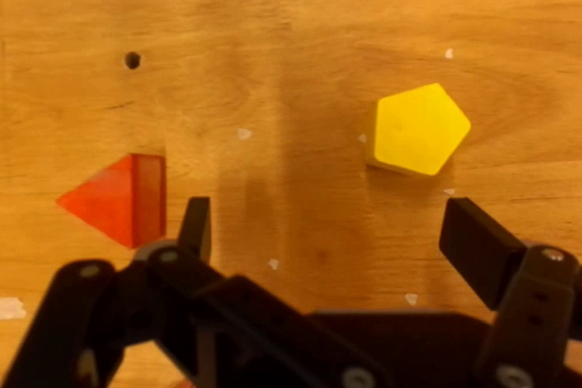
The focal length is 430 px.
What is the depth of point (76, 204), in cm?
20.8
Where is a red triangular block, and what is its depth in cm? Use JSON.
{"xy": [113, 201], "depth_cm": 20.5}
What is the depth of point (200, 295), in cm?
9.2
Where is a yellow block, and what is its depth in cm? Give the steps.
Location: (419, 132)
Endpoints: (370, 117), (464, 137)
Size in the image = √((464 - 370)² + (137 - 117)²) = 96 px
Actual size ≈ 3.9 cm
Distance = focal length × actual size / size in the image = 430 × 3.9 / 96 = 17.5 cm
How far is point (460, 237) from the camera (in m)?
0.149
